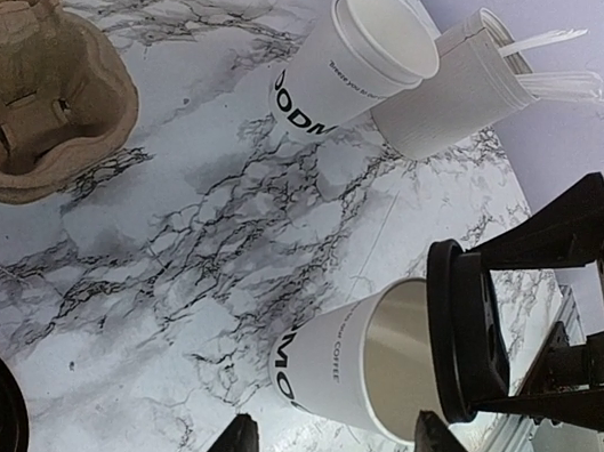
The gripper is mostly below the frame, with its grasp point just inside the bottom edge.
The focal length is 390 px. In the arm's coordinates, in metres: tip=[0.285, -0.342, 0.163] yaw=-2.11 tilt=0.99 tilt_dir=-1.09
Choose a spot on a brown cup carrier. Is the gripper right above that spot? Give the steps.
Brown cup carrier: pixel (49, 94)
Going straight down, the gripper lands at: (179, 393)
Error right in the image ≈ -0.116 m
Error up in the image ≈ 0.166 m
Image right, in the arm's axes = (cos(yaw), sin(yaw)) = (cos(-2.11), sin(-2.11)) = (-0.513, -0.858)
Image up, in the arm's axes = (-sin(yaw), cos(yaw)) = (0.858, -0.513)
Move = error right × image right + error up × image up = -0.116 × (-0.513, -0.858) + 0.166 × (0.858, -0.513) = (0.202, 0.014) m
Target = tip + move = (0.285, -0.342) + (0.202, 0.014) = (0.487, -0.328) m
Distance to move = √(0.202² + 0.014²) = 0.202 m
Lined up (within 0.02 m)? 0.202 ≥ 0.02, so no
